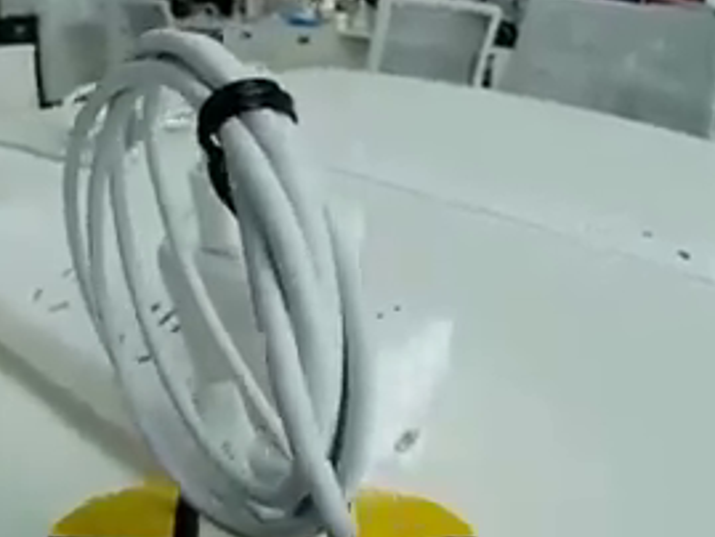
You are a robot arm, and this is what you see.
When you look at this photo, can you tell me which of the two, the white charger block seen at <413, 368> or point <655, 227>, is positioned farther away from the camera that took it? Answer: Point <655, 227> is further.
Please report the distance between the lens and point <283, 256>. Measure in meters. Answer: 0.075 m from the camera.
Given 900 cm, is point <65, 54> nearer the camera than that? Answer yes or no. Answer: yes
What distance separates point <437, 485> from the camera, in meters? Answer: 0.159 m or so.
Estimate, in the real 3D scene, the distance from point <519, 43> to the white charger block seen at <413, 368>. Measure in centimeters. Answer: About 102.8 cm.
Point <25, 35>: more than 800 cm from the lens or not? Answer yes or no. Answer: no
